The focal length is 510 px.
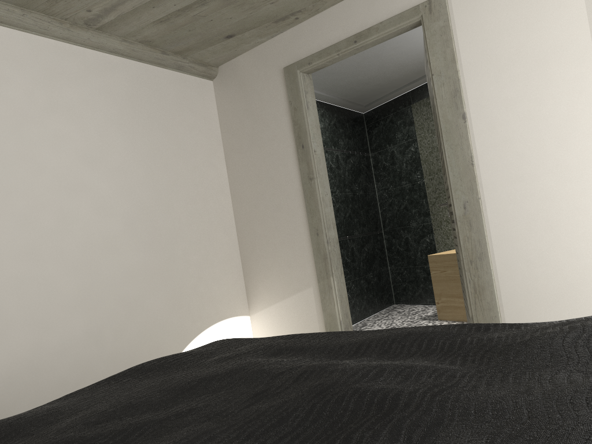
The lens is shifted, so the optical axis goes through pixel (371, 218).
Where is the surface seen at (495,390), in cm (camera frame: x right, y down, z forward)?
(22, 31, 90)

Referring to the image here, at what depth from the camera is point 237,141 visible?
4497mm

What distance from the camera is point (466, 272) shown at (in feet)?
10.6

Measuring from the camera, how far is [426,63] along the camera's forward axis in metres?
3.85

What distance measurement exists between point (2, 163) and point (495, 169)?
292 cm

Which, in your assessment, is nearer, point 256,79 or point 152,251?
point 152,251

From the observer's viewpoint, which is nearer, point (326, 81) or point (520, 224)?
point (520, 224)

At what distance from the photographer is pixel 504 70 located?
10.0 ft

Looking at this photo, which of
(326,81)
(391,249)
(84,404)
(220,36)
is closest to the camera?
(84,404)

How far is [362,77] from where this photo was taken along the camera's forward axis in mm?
5727

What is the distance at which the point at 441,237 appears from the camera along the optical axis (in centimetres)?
635

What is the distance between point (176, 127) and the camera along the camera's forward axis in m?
4.16

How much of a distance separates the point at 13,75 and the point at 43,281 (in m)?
1.27

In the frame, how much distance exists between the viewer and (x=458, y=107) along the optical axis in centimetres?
318

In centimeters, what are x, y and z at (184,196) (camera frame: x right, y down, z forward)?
(-153, -17, 412)

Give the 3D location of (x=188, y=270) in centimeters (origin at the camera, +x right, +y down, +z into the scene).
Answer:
(-147, 42, 404)

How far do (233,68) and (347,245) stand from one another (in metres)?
2.68

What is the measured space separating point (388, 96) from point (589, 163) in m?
4.11

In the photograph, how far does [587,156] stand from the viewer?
9.41 feet

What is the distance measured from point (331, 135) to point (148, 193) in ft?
9.76

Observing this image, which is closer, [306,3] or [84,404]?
[84,404]

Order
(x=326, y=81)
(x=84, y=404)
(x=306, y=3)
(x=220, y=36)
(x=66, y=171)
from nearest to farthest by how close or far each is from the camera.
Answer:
1. (x=84, y=404)
2. (x=66, y=171)
3. (x=306, y=3)
4. (x=220, y=36)
5. (x=326, y=81)

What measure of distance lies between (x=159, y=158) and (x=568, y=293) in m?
3.12
